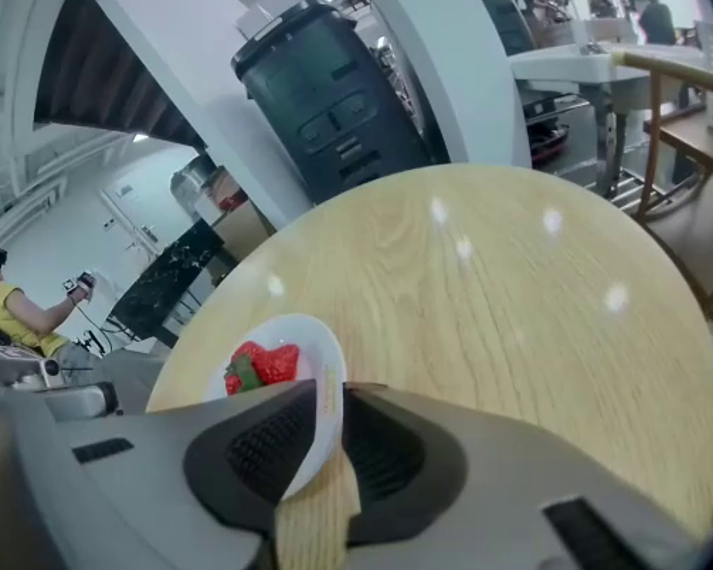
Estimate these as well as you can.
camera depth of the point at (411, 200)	24.3 centimetres
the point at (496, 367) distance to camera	9.8 centimetres
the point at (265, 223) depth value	90.6 centimetres
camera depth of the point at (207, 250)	70.0 centimetres
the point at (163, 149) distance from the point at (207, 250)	385.5 centimetres
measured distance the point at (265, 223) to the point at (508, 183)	93.9 centimetres
